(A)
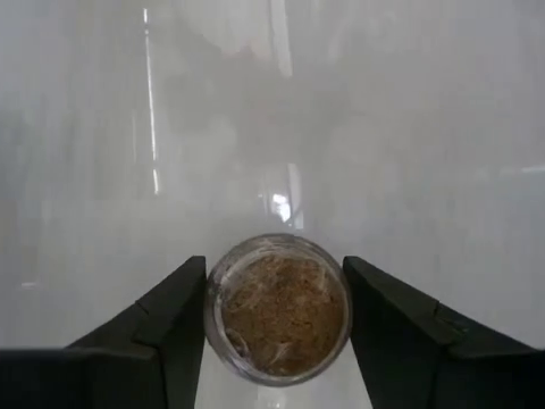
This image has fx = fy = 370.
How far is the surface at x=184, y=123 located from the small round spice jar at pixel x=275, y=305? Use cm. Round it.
11

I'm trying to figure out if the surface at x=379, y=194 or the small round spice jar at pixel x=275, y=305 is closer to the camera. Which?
small round spice jar at pixel x=275, y=305

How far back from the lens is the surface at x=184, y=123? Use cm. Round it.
17

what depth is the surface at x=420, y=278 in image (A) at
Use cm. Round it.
18

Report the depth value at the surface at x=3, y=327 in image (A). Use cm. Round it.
15

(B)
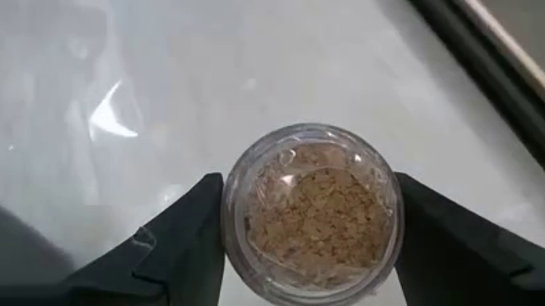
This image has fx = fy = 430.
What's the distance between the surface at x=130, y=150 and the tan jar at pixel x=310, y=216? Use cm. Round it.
18

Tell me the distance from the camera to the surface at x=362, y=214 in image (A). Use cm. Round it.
18

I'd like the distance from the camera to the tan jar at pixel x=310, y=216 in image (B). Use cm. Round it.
9

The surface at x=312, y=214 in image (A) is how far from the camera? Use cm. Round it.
17

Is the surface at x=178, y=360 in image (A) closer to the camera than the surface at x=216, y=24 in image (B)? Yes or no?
Yes

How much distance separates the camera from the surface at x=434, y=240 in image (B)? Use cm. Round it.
8

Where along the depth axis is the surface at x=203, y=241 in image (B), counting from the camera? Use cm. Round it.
8

